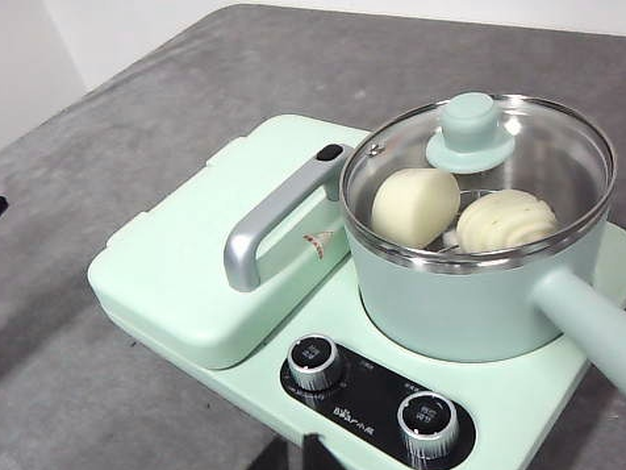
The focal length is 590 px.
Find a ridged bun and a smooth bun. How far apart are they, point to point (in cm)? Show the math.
Ridged bun: pixel (505, 221), depth ≈ 35.5 cm
Smooth bun: pixel (413, 206), depth ≈ 38.1 cm
Difference in the image plane ≈ 5.2 cm
Depth difference = 38.1 - 35.5 = 2.6 cm
Total distance = √(difference in the image plane² + depth difference²) = √(5.2² + 2.6²) = 5.8 cm
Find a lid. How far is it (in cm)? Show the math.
Position in the image: (480, 158)
Edges: (341, 182), (613, 182)
Span in pixels = 613 - 341 = 272 px
Physical span ≈ 15.5 cm
Distance = focal length · physical span / span in pixels = 590 · 15.5 / 272 = 33.6 cm
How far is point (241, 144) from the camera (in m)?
0.549
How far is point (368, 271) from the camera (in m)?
0.366
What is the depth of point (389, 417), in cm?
35.5
